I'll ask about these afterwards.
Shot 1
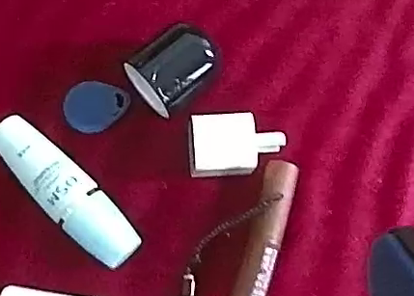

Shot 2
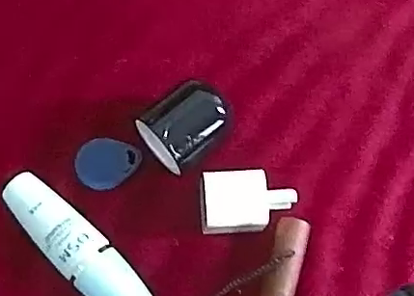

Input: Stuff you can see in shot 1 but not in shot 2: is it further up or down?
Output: Down.
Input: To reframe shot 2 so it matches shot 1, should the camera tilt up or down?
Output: Down.
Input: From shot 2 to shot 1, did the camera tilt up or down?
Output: Down.
